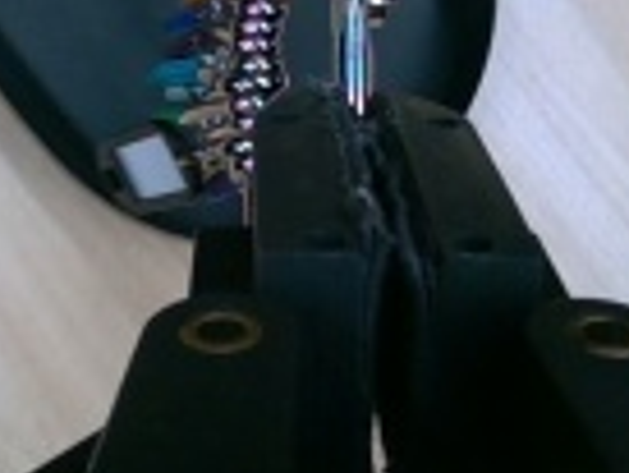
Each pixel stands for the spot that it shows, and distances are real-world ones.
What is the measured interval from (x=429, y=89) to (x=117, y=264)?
0.120 meters

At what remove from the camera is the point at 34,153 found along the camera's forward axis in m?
0.318

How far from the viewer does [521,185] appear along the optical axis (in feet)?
1.153

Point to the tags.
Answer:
(222, 61)

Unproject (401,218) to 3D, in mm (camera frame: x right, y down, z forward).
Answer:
(8, -2, 94)

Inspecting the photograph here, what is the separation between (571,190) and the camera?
0.355 meters

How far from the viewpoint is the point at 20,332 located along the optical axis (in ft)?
1.067

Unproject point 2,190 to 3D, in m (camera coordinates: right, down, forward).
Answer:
(-0.101, -0.015, 0.318)

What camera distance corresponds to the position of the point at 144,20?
31.9cm

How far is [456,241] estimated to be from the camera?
84 mm

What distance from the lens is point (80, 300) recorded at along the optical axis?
12.88 inches

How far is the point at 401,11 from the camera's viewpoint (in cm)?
33.3
